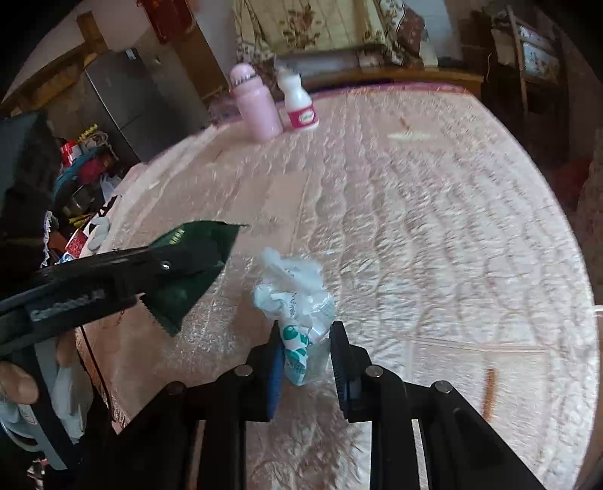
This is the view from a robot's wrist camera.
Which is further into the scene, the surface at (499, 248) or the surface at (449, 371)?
the surface at (499, 248)
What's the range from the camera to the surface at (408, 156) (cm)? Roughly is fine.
23 cm
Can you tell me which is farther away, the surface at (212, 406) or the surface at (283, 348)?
the surface at (283, 348)
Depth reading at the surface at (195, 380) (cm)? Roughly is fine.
15 cm
